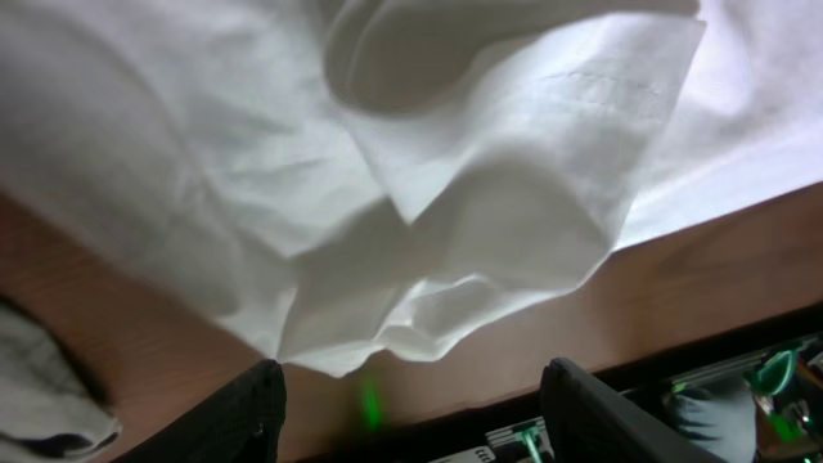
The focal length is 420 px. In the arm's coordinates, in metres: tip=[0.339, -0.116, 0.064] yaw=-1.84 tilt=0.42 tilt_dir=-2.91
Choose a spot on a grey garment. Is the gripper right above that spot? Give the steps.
Grey garment: at (58, 428)
Where the gripper would land: (367, 174)
Error right in the image ≈ -0.151 m
Error up in the image ≈ -0.104 m
Image right, in the arm's axes = (cos(yaw), sin(yaw)) = (cos(-1.84), sin(-1.84)) = (-0.266, -0.964)
Image up, in the arm's axes = (-sin(yaw), cos(yaw)) = (0.964, -0.266)
Move = error right × image right + error up × image up = -0.151 × (-0.266, -0.964) + (-0.104) × (0.964, -0.266) = (-0.060, 0.173) m
New position = tip + move = (0.339, -0.116) + (-0.060, 0.173) = (0.279, 0.057) m
Distance to move = √((-0.060)² + 0.173²) = 0.183 m
Lined up (within 0.02 m)? 0.183 ≥ 0.02, so no
